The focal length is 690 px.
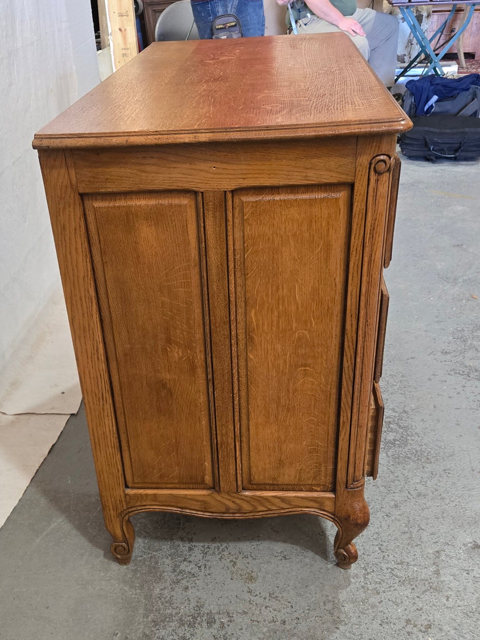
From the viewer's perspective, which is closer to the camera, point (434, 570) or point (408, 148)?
point (434, 570)

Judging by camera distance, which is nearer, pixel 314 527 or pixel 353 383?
pixel 353 383

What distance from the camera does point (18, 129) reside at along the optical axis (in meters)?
2.44

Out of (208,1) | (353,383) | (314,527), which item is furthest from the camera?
(208,1)

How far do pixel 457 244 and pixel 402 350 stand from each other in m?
1.03

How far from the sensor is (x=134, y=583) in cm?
152

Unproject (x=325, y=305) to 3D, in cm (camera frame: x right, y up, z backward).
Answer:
(16, 2, -130)

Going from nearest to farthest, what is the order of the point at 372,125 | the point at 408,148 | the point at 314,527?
the point at 372,125, the point at 314,527, the point at 408,148

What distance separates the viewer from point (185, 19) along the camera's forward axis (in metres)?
4.33

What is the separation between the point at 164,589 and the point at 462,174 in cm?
335

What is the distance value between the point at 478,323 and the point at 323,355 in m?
1.41

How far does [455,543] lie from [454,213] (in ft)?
7.60

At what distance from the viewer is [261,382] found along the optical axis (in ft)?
4.52

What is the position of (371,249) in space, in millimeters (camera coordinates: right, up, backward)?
(232, 123, -1248)

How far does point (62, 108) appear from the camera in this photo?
2899 millimetres

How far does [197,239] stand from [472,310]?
66.7 inches

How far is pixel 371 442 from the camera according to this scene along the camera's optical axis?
1529mm

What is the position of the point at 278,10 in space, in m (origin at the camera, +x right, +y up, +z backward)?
(0.31, 2.54, -5.98)

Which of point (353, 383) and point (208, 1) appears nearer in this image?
point (353, 383)

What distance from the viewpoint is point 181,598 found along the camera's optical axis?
1471mm

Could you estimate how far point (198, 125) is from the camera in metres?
1.18

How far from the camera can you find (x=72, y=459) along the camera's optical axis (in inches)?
76.7

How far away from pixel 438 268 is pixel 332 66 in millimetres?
1571
